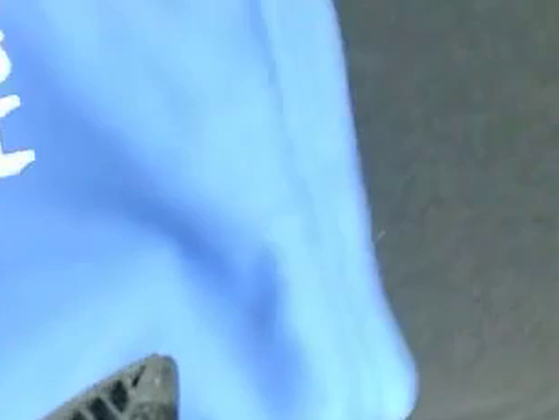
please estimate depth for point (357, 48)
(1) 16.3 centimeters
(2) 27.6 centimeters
2
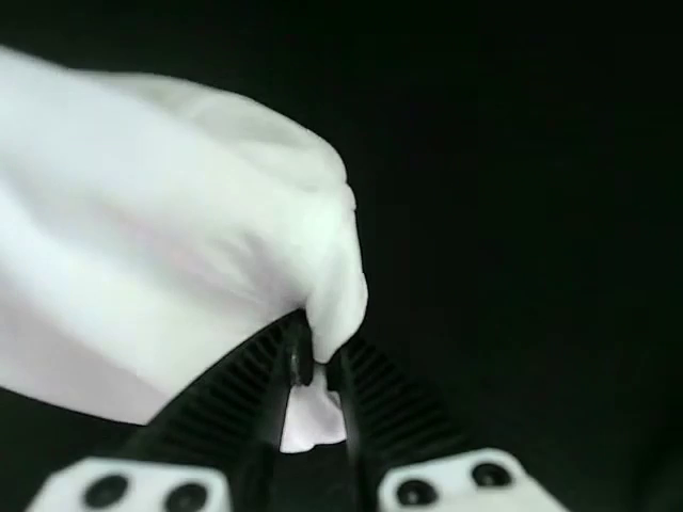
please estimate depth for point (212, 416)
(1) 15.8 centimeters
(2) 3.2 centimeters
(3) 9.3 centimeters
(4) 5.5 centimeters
3
